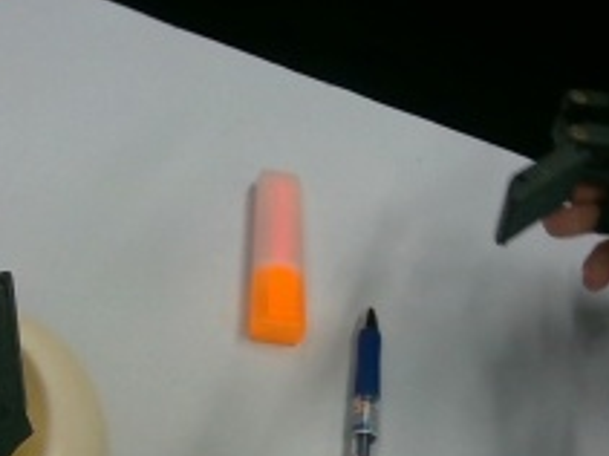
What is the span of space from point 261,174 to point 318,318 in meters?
0.098

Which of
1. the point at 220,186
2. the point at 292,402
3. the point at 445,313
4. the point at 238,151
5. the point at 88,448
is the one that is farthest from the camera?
the point at 238,151

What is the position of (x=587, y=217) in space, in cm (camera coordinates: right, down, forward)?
(11.3, -0.4, 25.9)

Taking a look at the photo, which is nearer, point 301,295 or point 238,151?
point 301,295

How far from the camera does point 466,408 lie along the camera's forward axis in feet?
0.977

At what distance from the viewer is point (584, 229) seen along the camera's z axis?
0.262m

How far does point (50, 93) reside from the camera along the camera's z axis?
1.284ft

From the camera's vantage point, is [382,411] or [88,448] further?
[382,411]

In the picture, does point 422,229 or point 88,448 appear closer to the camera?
point 88,448

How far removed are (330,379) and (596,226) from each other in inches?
5.15

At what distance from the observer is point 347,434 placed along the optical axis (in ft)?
0.890

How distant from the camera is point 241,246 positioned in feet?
1.105

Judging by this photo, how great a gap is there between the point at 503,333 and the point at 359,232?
0.097 metres

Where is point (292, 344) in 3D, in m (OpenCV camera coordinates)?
(-0.006, 0.056, 0.298)

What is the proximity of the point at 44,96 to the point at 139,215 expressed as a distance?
0.118 meters

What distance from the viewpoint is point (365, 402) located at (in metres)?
0.274

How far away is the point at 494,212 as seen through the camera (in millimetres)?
416

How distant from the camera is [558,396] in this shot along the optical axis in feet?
1.040

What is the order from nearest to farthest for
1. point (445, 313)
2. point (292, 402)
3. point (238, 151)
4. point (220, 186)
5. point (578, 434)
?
point (292, 402)
point (578, 434)
point (445, 313)
point (220, 186)
point (238, 151)

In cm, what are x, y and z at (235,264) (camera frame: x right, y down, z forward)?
(-3.7, 1.9, 32.8)

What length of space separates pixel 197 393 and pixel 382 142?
240 mm

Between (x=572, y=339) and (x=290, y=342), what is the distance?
16.3 cm

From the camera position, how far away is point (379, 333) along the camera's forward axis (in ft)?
1.002
